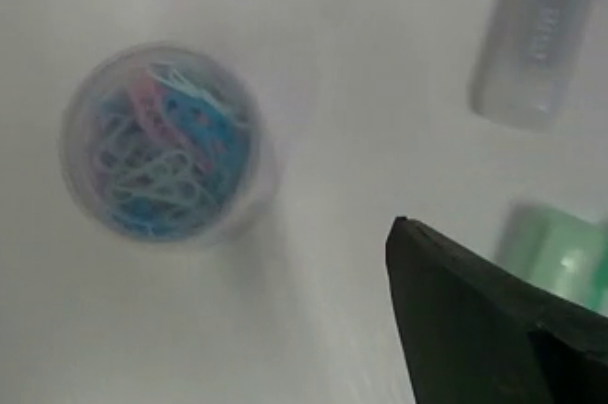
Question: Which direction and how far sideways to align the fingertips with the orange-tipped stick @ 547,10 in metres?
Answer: 0.122 metres right

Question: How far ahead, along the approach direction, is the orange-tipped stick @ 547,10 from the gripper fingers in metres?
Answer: 0.111 metres

